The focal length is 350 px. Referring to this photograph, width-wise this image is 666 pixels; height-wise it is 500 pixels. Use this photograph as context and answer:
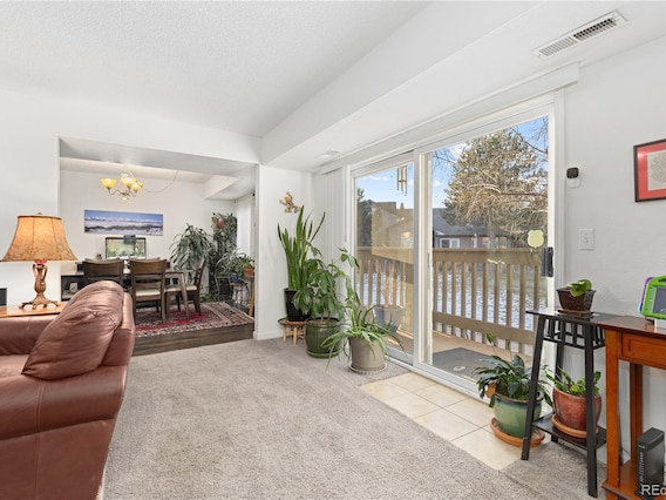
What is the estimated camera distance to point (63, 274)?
5433 millimetres

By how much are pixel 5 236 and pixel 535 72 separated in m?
4.35

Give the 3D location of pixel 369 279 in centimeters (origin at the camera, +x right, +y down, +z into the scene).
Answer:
(42, 34, 390)

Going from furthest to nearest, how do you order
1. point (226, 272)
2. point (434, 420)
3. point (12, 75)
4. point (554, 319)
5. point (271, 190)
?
point (226, 272) > point (271, 190) > point (12, 75) > point (434, 420) > point (554, 319)

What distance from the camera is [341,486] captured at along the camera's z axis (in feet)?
5.35

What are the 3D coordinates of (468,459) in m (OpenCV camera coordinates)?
(0.73, 1.12, 1.83)

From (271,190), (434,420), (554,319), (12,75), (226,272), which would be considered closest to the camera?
(554,319)

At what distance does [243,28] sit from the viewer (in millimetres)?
2224

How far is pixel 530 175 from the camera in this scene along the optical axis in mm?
2331

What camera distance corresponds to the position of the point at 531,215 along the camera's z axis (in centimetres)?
230

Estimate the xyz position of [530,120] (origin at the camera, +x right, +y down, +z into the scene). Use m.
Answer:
(1.33, -0.87, 2.28)

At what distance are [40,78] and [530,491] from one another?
442 cm

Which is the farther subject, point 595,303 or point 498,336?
point 498,336

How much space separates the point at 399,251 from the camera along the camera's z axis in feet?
11.4

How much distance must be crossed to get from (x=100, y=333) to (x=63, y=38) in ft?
7.13

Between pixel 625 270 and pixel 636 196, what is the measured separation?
0.38m

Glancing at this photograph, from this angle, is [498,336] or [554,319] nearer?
[554,319]

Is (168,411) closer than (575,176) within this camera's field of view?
No

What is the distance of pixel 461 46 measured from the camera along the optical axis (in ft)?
5.82

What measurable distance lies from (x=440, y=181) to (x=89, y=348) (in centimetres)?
268

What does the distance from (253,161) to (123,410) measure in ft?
9.79

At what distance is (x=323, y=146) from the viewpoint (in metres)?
3.53

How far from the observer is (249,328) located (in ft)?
16.2
